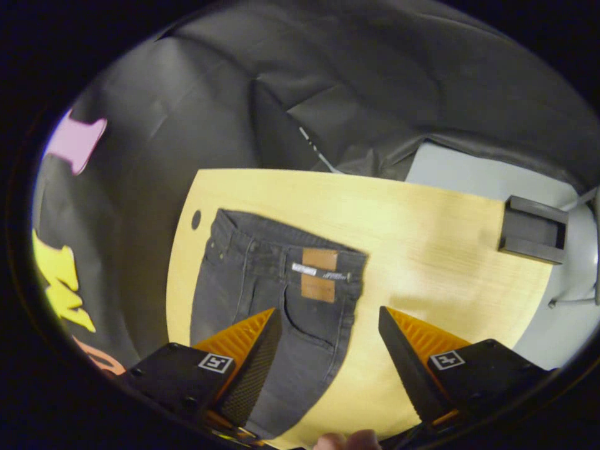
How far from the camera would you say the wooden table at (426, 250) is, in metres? 0.148 metres
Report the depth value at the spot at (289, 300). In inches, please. 8.4 inches
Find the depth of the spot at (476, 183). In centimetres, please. 65.5 centimetres
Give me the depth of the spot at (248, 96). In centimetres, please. 54.7 centimetres
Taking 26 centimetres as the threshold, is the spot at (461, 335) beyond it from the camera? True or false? false
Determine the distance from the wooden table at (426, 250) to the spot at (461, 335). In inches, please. 3.9 inches
